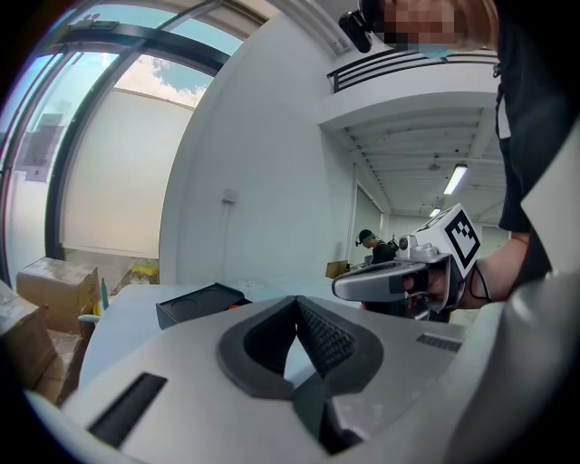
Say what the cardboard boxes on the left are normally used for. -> They are normally used for packing, storing and shipping goods.
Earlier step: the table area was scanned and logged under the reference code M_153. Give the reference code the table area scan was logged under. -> M_153
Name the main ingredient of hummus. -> Chickpeas
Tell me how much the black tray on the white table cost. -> I can't tell its price from the photo.
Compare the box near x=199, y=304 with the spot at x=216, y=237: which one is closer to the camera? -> The box near x=199, y=304.
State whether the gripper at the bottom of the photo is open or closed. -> The gripper is slightly open, with a gap between its jaws.
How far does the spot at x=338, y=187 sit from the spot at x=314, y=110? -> 1059 millimetres.
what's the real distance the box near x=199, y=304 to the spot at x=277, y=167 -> 1058 millimetres.
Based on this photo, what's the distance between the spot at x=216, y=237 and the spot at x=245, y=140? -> 700 millimetres.
